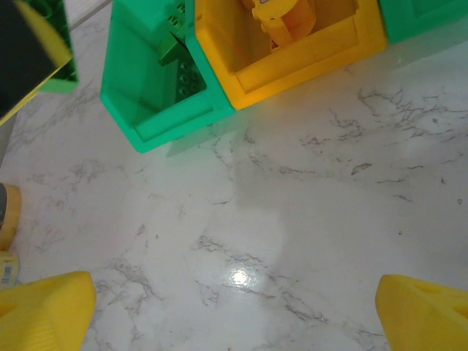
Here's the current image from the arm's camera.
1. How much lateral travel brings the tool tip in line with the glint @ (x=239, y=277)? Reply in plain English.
For the glint @ (x=239, y=277): 3 millimetres to the right.
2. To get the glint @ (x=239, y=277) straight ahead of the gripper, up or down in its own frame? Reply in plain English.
In the end effector's frame, pointing straight at the glint @ (x=239, y=277) requires the gripper to move down.
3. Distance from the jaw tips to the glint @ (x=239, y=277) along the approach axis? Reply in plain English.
106 millimetres forward.
